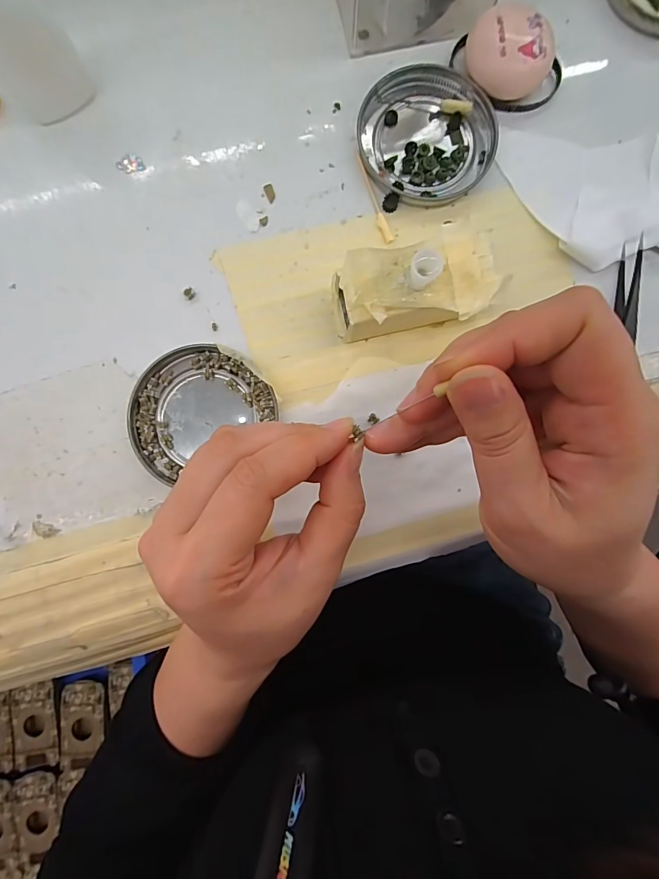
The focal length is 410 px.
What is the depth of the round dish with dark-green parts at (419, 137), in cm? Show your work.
Opposite edges: (427, 63), (427, 207)
Physical size across the line of sight ≈ 8.4 cm
Apparent size = 207 - 63 = 144 px
Distance from the camera = focal length * physical size / apparent size = 410 * 8.4 / 144 = 23.9 cm
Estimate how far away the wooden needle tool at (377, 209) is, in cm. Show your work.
Opposite edges: (357, 156), (393, 242)
Physical size across the line of sight ≈ 5.4 cm
Apparent size = sqrt((393 - 357)^2 + (242 - 156)^2) = 93 px
Distance from the camera = focal length * physical size / apparent size = 410 * 5.4 / 93 = 23.8 cm
